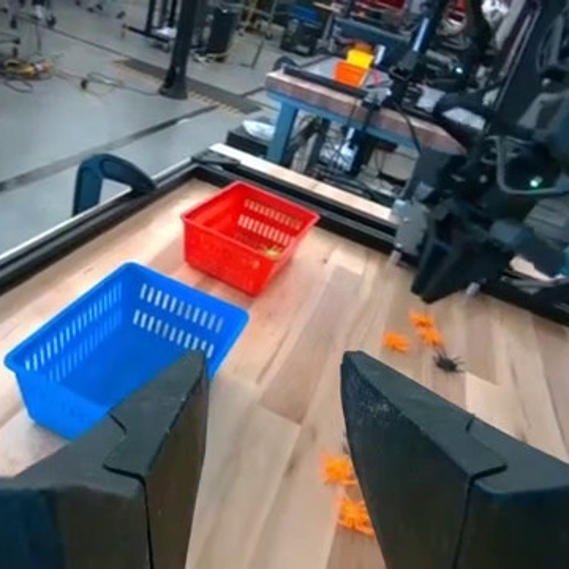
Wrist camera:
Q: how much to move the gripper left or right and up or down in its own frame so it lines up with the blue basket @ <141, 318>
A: 3.6 in left and 4.7 in down
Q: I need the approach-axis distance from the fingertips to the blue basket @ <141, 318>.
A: About 12.1 in
